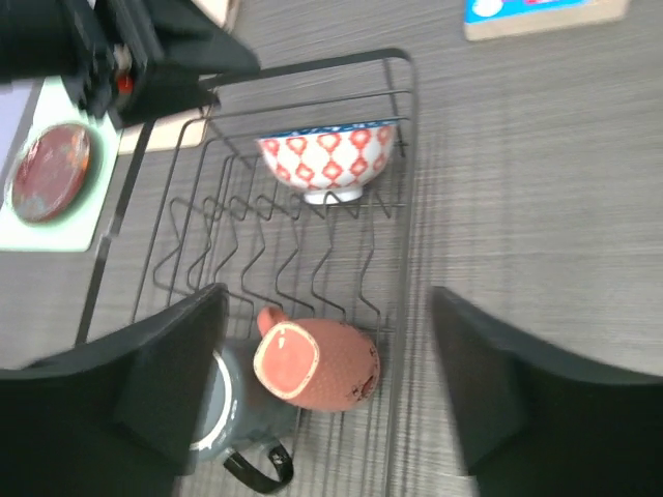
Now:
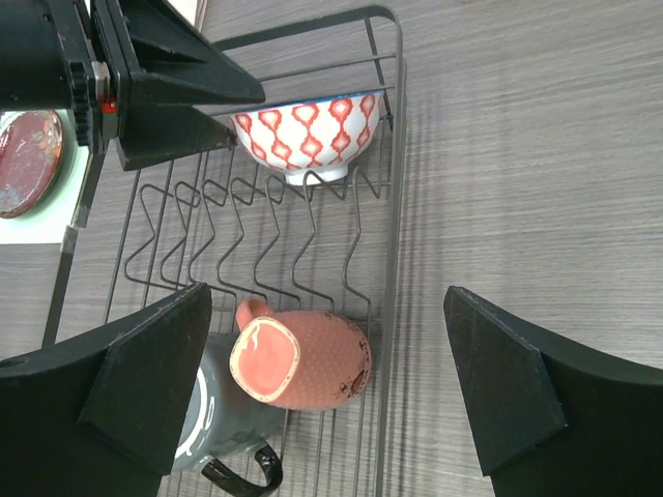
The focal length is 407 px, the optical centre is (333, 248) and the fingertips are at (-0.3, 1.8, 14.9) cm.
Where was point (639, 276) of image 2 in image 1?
[626, 296]
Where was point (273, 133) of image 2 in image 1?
[298, 157]
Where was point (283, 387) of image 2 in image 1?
[303, 386]
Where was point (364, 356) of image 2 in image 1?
[373, 363]
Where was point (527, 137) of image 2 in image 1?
[527, 166]
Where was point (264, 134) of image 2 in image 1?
[290, 157]
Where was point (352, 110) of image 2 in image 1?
[370, 139]
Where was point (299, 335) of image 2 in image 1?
[319, 339]
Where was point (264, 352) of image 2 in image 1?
[286, 353]
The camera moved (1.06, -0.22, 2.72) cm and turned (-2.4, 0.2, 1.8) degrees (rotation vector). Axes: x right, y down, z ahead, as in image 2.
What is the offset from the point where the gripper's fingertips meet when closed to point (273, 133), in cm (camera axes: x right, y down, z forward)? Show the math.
Match in image 1: (298, 157)
Lens distortion: small
Without the rotation = (298, 157) rotated by (2.4, -0.2, -1.8) degrees = (293, 140)
Parallax in x = 293 - 273 = 20 px
Pixels from centre = 293 - 333 = -40 px
Depth = (focal length * move right - pixels from centre * move ahead) / parallax = (407 * 1.06 - (-40) * 2.72) / 20 = (431.42 - (-108.8)) / 20 = 540.22 / 20 = 27.0 cm
Right of the camera = (x - centre x) * depth / focal length = (273 - 333) * 27.0 / 407 = -4.0 cm
Down from the camera = (y - centre y) * depth / focal length = (133 - 248) * 27.0 / 407 = -7.6 cm
Offset = (right, down, depth) - fingertips = (-4.0, -7.6, 27.0) - (-0.3, 1.8, 14.9) = (-3.7, -9.4, 12.1) cm
Would closing now pinch that exact spot? no
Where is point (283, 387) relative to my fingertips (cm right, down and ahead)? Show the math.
Match in image 1: (303, 386)
Lens distortion: small
Without the rotation = (303, 386) rotated by (2.4, -0.2, -1.8) degrees = (306, 368)
Parallax in x = 306 - 283 = 23 px
Pixels from centre = 306 - 333 = -27 px
Depth = (focal length * move right - pixels from centre * move ahead) / parallax = (407 * 1.06 - (-27) * 2.72) / 23 = (431.42 - (-73.44)) / 23 = 504.86 / 23 = 22.0 cm
Right of the camera = (x - centre x) * depth / focal length = (283 - 333) * 22.0 / 407 = -2.7 cm
Down from the camera = (y - centre y) * depth / focal length = (387 - 248) * 22.0 / 407 = 7.5 cm
Offset = (right, down, depth) - fingertips = (-2.7, 7.5, 22.0) - (-0.3, 1.8, 14.9) = (-2.4, 5.7, 7.1) cm
Would closing now pinch that exact spot? no
